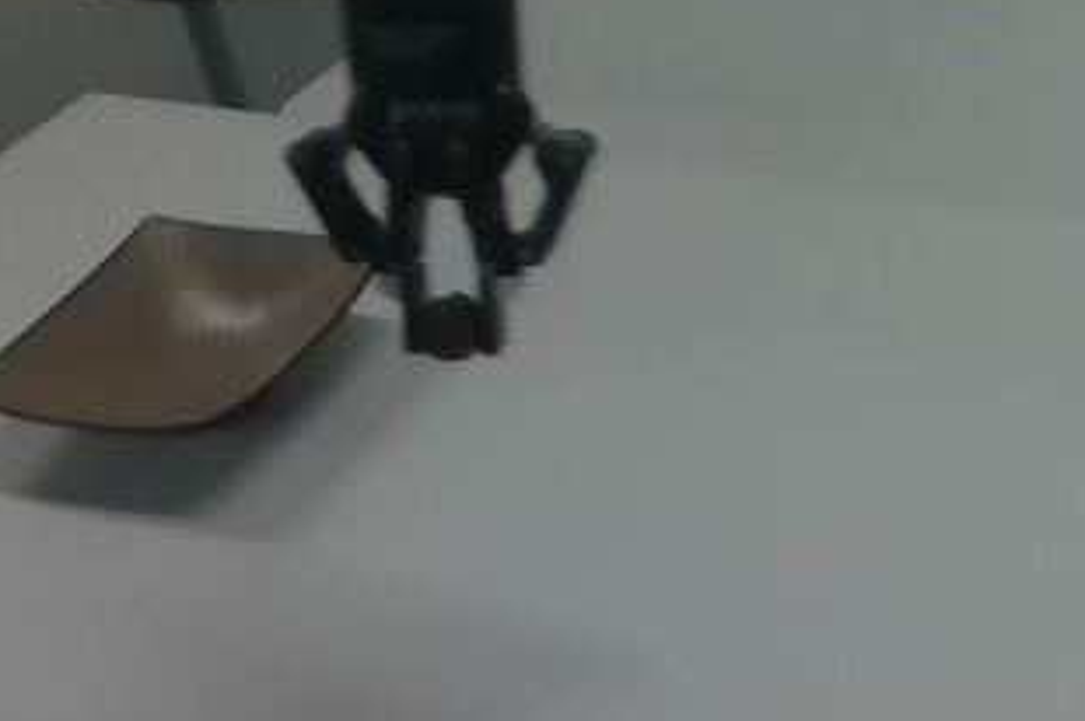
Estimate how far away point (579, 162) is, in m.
0.906
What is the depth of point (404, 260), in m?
0.933
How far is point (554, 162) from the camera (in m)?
0.908
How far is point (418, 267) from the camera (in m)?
0.945
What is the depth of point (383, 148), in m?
0.918
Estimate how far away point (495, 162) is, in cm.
91.3
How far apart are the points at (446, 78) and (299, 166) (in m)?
0.091
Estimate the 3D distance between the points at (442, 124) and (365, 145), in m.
0.037
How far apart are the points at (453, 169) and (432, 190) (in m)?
0.019
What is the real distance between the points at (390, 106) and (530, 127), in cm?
6.1
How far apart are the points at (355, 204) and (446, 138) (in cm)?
6.5
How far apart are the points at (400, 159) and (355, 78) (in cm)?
4.0
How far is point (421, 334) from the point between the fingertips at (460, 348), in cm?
1.9
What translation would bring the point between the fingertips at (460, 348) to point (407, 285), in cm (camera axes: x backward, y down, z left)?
1.9, -2.8, 2.0
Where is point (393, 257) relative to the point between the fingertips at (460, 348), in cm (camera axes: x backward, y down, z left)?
2.4, -4.1, 2.6
